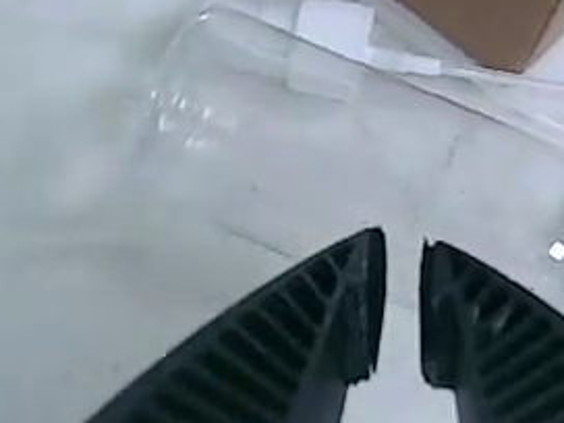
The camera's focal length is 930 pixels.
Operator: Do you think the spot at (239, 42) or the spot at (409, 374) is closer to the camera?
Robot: The spot at (409, 374).
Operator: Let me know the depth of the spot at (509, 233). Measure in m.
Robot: 0.212 meters.
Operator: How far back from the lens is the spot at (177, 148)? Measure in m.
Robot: 0.217 meters.
